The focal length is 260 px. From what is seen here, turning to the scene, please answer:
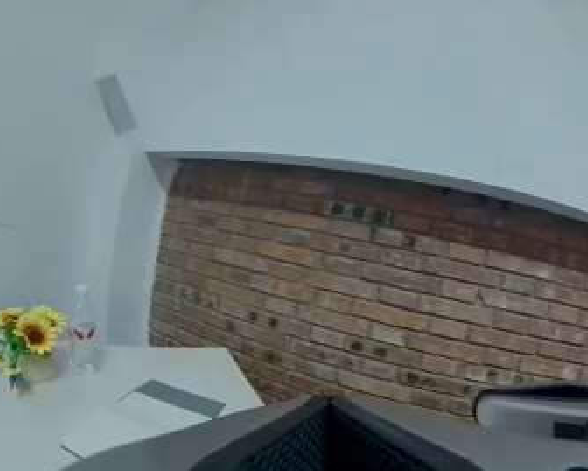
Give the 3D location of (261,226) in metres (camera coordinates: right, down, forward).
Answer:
(-0.113, -0.031, 0.927)

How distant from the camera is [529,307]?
1.917ft

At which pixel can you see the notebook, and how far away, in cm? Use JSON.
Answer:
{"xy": [137, 414], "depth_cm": 46.0}

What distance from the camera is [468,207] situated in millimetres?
693

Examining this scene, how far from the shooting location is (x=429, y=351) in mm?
676

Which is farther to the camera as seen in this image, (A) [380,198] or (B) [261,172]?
(B) [261,172]

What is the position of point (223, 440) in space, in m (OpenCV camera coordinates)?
(-0.022, 0.057, 0.062)

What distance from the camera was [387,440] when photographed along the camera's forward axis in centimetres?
6.1

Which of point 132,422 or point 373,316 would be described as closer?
point 132,422

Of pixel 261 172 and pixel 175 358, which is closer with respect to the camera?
pixel 175 358

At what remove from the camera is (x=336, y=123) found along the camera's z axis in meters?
0.71

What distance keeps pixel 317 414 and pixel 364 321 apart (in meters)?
0.73

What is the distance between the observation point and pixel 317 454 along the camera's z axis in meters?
0.08

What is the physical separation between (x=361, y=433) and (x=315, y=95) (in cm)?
82.5

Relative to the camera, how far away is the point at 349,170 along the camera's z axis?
77.0cm

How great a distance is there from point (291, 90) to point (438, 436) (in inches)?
34.66

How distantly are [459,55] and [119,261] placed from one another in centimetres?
133.0

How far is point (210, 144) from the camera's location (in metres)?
0.86
